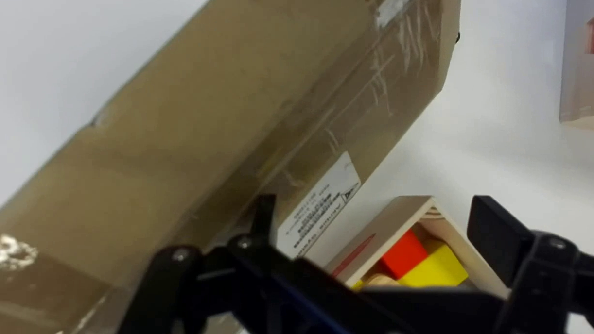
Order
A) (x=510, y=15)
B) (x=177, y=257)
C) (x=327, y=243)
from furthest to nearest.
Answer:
(x=510, y=15)
(x=327, y=243)
(x=177, y=257)

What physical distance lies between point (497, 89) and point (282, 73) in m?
0.251

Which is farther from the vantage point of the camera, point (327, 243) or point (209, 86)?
point (327, 243)

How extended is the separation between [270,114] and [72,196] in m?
0.068

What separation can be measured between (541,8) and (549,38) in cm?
2.7

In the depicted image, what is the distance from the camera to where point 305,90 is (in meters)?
0.133

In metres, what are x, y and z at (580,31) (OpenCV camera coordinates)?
(0.239, -0.114, 0.297)

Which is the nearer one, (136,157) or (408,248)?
(136,157)

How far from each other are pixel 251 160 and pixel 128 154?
41 mm

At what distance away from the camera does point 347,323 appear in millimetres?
73

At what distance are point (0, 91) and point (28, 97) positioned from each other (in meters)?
0.020

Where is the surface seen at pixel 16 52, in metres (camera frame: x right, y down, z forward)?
(-0.207, -0.085, 0.269)

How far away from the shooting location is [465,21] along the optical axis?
1.004 ft

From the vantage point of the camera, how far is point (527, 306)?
0.079m

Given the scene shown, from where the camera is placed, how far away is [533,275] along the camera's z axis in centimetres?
9.1

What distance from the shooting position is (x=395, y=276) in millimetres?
251

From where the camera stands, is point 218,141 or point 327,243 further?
point 327,243

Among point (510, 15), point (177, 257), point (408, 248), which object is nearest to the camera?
point (177, 257)

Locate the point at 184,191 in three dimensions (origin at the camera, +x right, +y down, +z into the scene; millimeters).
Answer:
(-38, 8, 121)

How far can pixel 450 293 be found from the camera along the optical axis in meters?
0.094

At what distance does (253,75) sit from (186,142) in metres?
0.033

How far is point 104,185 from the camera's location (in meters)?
0.114

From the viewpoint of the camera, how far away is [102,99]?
272 millimetres
